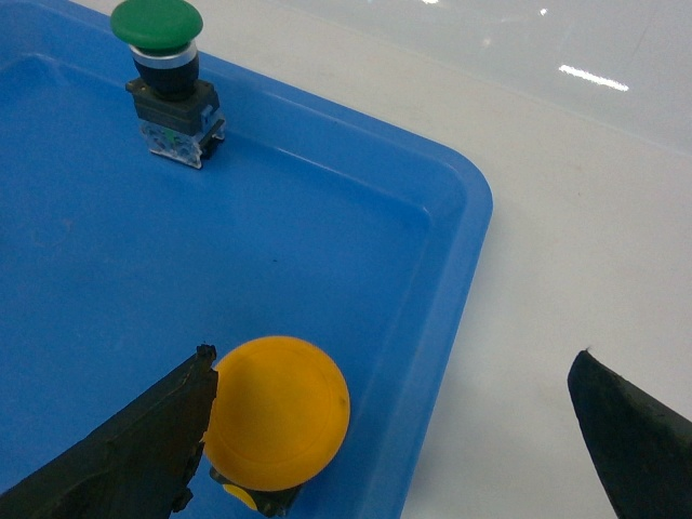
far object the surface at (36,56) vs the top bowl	can't see any top bowl
the yellow button camera depth	10.7 cm
